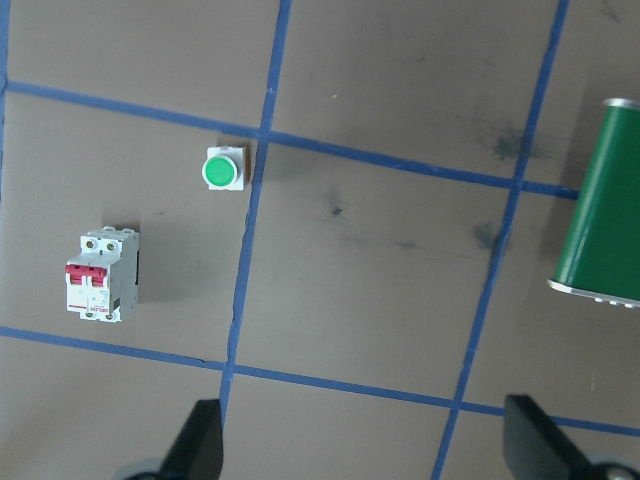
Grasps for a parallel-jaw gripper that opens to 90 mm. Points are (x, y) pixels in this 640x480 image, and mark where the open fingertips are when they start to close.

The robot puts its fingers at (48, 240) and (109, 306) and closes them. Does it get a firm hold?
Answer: No

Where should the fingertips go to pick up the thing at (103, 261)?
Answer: [[64, 281], [142, 281]]

